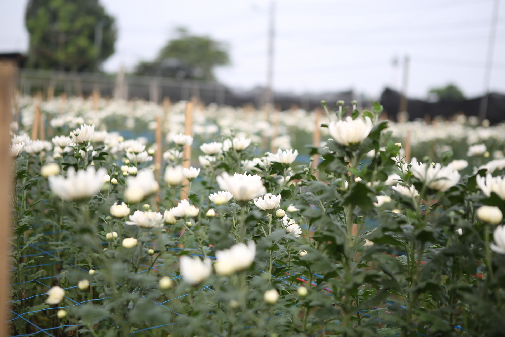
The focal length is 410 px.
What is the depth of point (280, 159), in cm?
197.6
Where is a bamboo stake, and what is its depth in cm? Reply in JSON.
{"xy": [187, 149], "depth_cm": 263.0}
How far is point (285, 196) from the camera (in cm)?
201.1
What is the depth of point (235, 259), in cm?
154.2
